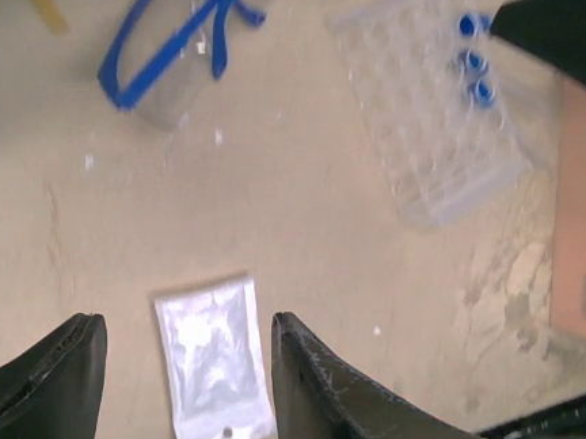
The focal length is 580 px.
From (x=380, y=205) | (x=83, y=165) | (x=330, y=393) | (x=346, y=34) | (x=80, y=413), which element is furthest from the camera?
(x=380, y=205)

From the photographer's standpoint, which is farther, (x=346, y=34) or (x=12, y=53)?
(x=346, y=34)

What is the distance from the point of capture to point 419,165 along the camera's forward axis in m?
0.38

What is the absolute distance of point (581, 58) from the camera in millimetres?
215

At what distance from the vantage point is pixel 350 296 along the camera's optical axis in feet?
1.22

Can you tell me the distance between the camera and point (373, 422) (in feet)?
0.26

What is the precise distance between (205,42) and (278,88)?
0.161ft

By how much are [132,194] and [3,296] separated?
0.268ft

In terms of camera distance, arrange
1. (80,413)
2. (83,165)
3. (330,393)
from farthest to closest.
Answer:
(83,165) > (80,413) > (330,393)

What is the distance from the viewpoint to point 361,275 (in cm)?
37.3

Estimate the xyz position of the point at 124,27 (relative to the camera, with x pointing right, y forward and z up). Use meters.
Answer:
(-0.084, 0.281, 0.095)

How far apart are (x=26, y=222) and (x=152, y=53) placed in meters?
0.11

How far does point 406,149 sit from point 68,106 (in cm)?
20.5

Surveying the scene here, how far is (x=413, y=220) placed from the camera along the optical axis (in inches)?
15.21

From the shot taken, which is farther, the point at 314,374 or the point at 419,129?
the point at 419,129

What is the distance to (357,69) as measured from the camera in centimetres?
35.1

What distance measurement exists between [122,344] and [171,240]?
6.2 cm

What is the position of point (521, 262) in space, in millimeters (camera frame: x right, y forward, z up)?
(161, 439, -31)

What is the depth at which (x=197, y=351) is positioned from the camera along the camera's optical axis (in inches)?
12.65

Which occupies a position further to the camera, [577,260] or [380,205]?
[577,260]

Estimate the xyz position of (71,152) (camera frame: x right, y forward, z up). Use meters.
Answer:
(-0.110, 0.278, 0.033)

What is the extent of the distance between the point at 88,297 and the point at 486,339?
0.930ft

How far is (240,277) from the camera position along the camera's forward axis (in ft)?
1.09
